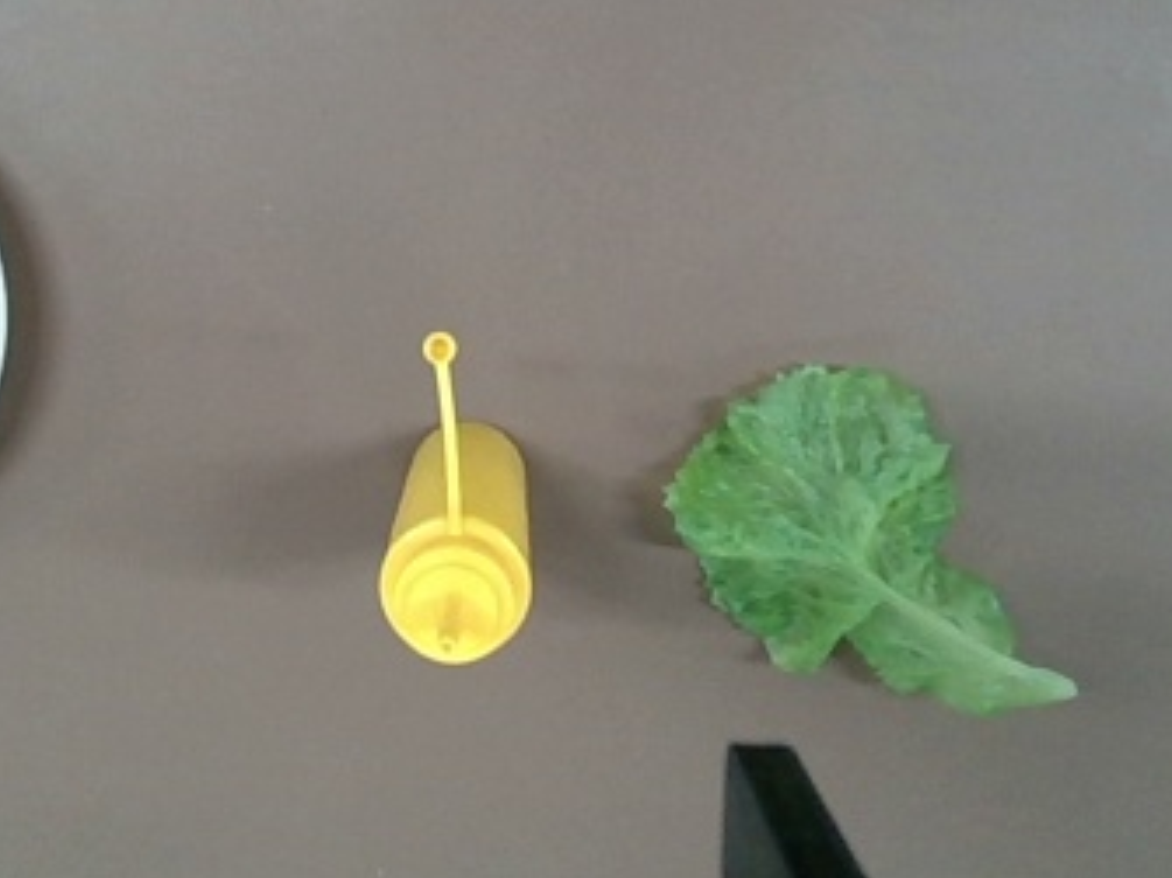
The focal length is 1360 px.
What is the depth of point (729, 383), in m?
0.552
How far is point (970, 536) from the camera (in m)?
0.554
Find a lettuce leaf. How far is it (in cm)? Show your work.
Pixel: (813, 505)
Endpoints: (761, 394), (919, 691)
Size in the image = √((919 − 761)² + (691 − 394)²) = 336 px
True size ≈ 13.5 cm
Depth = focal length × true size / size in the image = 1360 × 13.5 / 336 = 54.6 cm
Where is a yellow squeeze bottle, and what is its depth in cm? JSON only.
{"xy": [456, 571], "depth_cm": 41.2}
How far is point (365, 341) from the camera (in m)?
0.558
